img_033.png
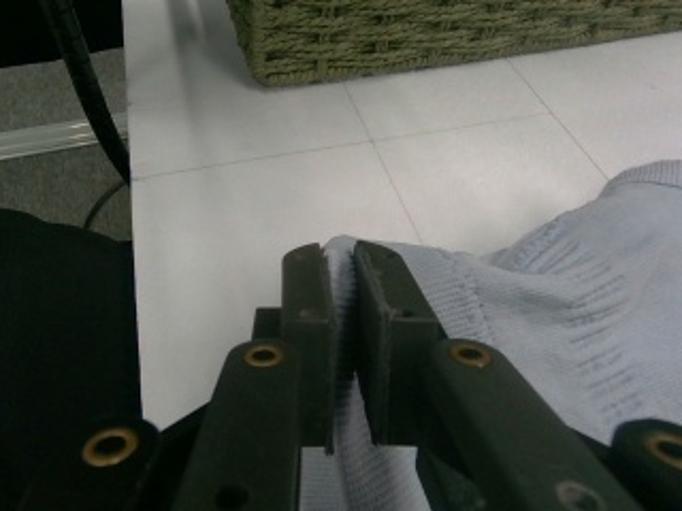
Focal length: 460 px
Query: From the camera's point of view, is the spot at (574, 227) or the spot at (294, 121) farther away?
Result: Probably the spot at (294, 121).
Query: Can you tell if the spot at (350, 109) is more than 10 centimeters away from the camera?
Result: Yes
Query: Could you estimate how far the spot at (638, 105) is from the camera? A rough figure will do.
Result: Its depth is about 24 centimeters.
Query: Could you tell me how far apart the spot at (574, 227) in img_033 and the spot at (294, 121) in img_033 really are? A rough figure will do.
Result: approx 13 centimeters
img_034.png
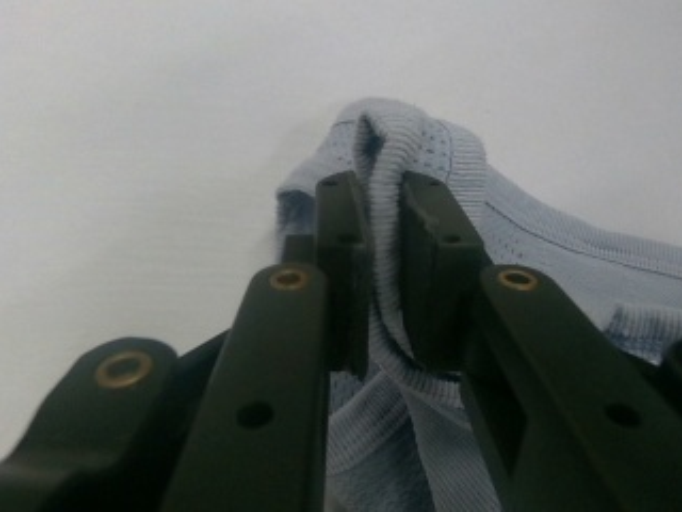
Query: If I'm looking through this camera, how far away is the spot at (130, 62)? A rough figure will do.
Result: Looks like 18 centimeters.
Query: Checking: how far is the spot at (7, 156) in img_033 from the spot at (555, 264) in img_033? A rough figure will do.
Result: roughly 127 centimeters
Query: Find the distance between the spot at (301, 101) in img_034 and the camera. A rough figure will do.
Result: Its depth is about 18 centimeters.
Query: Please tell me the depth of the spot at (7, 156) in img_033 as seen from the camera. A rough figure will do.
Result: I'd estimate 103 centimeters.
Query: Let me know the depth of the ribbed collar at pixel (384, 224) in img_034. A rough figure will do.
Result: I'd estimate 11 centimeters.
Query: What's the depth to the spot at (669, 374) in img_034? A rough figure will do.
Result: Close to 6 centimeters.
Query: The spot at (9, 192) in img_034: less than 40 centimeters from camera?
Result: Yes
